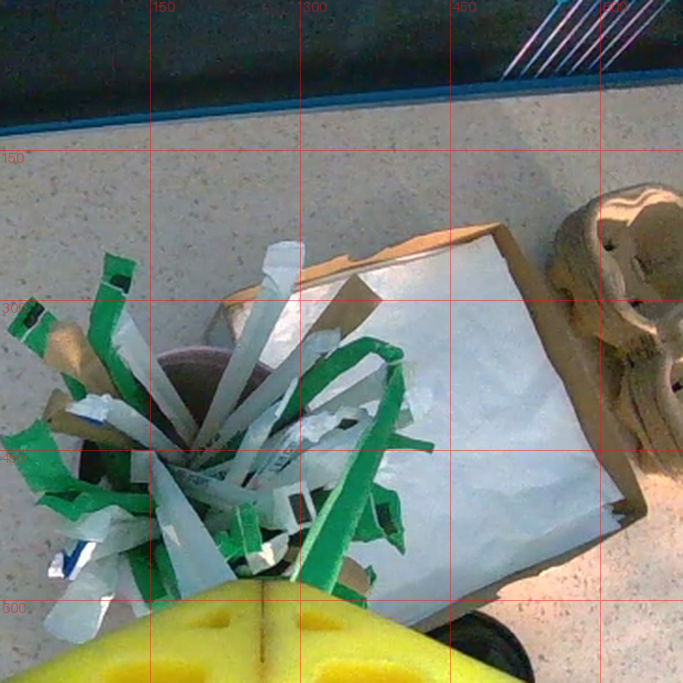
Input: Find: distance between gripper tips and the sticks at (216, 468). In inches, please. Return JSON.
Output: {"estimate_in": 6.4}
